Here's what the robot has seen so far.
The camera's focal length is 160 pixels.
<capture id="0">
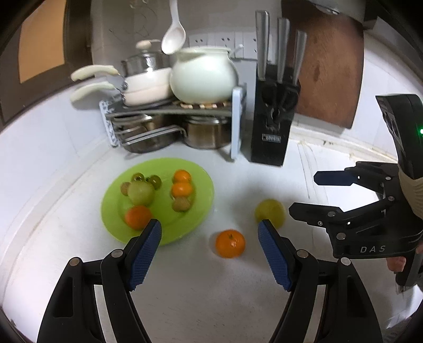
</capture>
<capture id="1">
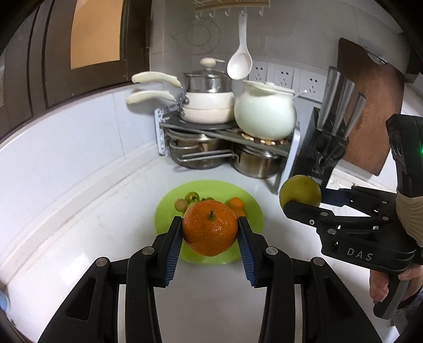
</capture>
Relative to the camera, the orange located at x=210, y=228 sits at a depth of 10 cm.
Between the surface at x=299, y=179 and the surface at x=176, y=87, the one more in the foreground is the surface at x=299, y=179.
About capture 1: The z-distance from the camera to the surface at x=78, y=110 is 25 cm.
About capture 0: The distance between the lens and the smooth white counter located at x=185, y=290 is 17 cm.
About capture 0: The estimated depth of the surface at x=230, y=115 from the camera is 30 cm.
